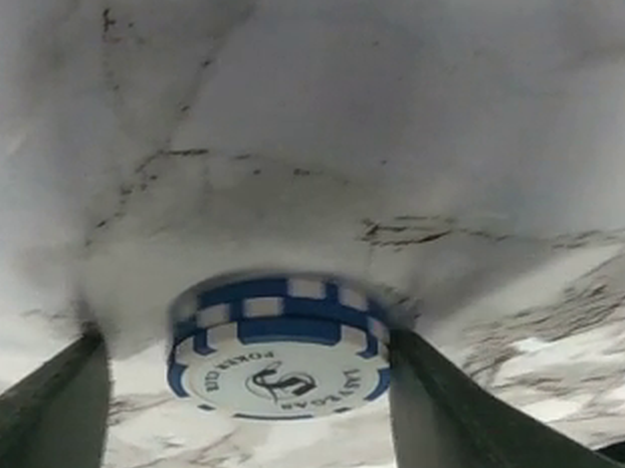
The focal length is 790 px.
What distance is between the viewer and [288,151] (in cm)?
10.1

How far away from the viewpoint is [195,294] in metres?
0.132

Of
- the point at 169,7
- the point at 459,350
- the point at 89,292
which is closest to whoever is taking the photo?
the point at 169,7

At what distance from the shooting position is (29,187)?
10.5 cm

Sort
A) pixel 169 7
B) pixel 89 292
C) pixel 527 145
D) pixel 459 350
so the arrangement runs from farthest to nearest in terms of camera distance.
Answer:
pixel 459 350 → pixel 89 292 → pixel 527 145 → pixel 169 7

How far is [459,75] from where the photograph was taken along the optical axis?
0.090m

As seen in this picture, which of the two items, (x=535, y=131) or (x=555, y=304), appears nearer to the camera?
(x=535, y=131)

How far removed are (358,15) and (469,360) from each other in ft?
0.312

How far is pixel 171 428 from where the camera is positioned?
0.190 m

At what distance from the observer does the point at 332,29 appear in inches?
3.28

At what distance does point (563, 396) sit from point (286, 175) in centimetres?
10.4

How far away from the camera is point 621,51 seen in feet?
0.288

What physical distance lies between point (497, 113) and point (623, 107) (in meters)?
0.015

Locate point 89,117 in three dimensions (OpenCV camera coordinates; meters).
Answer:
(-0.027, -0.014, 0.094)

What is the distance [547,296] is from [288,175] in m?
0.057

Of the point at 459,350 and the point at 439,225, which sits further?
the point at 459,350

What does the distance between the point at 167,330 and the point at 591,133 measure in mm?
81

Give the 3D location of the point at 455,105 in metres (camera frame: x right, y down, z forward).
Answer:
(0.017, -0.015, 0.094)

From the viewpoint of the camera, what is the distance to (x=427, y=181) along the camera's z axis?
0.107m

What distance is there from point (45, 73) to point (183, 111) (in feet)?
0.053

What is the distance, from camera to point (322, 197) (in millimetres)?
109

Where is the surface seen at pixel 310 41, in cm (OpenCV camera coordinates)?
(0.0, -2.1, 8.5)

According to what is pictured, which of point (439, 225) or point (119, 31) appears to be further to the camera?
point (439, 225)
